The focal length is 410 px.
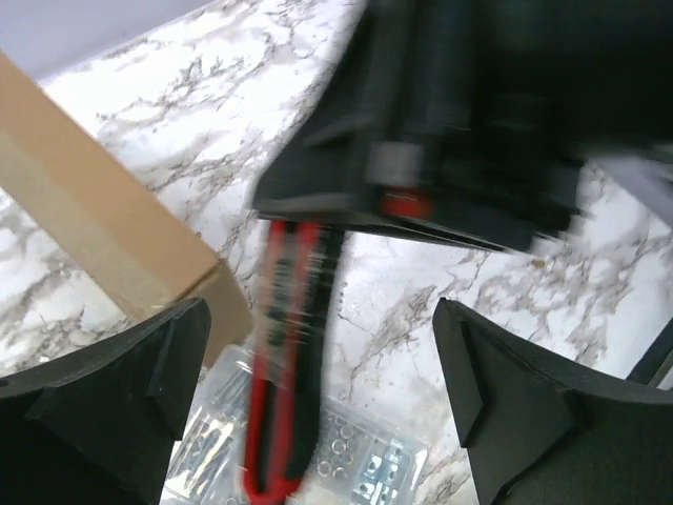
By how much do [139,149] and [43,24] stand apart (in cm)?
18.0

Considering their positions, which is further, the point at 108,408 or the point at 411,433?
the point at 411,433

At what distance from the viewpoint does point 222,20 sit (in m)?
0.573

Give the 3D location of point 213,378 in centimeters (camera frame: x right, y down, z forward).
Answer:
(-12.1, 11.6, 39.5)

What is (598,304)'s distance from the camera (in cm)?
46.8

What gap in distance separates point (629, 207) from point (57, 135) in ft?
2.016

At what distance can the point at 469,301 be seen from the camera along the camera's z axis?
45.3 cm

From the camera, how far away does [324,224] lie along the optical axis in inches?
5.71

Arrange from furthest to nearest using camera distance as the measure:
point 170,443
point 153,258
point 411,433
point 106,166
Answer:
point 411,433 → point 106,166 → point 153,258 → point 170,443

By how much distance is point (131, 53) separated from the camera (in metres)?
0.535

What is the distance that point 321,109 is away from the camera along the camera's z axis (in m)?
0.135

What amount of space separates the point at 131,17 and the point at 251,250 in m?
0.363

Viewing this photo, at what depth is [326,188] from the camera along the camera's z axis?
0.418 ft

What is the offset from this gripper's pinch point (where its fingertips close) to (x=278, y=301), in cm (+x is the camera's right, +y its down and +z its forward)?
(-1.6, -0.2, 0.5)

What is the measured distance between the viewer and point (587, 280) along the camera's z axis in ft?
1.571

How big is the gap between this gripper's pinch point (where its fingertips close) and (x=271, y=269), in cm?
2.6

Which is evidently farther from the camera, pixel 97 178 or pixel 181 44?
pixel 181 44

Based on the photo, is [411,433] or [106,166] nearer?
[106,166]

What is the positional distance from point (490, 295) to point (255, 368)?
0.359 metres

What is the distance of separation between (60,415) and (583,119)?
0.113m

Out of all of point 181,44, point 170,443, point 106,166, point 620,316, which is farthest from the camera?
point 181,44

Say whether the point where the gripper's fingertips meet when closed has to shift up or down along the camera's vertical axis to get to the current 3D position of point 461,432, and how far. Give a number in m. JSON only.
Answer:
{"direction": "down", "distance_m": 0.033}

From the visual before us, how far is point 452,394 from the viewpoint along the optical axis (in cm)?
13.0

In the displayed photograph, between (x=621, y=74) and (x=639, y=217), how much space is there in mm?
558

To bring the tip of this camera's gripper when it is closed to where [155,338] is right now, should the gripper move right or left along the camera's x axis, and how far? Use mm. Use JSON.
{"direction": "left", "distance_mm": 41}

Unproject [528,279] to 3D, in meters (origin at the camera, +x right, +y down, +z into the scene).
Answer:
(0.216, 0.025, 0.471)

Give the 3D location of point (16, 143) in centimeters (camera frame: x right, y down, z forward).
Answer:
(-21.0, -7.4, 26.4)
